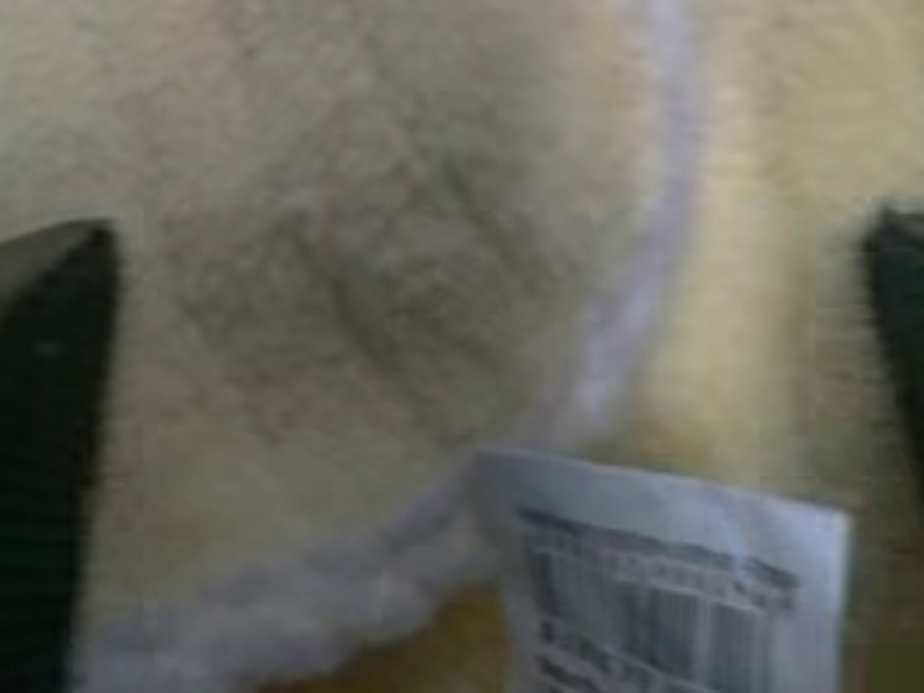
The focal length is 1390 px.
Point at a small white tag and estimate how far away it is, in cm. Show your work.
Position in the image: (673, 603)
Edges: (508, 616), (837, 632)
Apparent size = √((837 - 508)² + (632 - 616)²) = 329 px
Physical size ≈ 2.2 cm
Depth = focal length · physical size / apparent size = 1390 · 2.2 / 329 = 9.3 cm
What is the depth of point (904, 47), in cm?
9.4
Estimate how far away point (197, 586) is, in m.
0.100
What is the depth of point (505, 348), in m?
0.097
